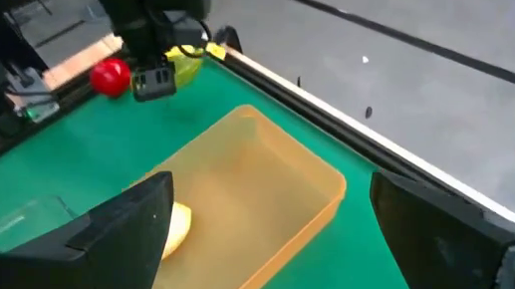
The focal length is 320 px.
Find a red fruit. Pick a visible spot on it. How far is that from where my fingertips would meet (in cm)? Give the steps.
Where the fingertips would meet: at (278, 183), depth ≈ 10.9 cm
Red fruit: at (112, 70), depth ≈ 58.5 cm
Ahead = object depth − fingertip depth = 58.5 − 10.9 = 47.6 cm
Right of the fingertips ≈ -25.6 cm
Down from the fingertips ≈ -12.5 cm
Distance = √(ahead² + right² + down²) = √(47.6² + (-25.6)² + (-12.5)²) = 55.5 cm
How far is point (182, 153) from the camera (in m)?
0.42
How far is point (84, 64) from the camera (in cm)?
70.9
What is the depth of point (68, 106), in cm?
61.5
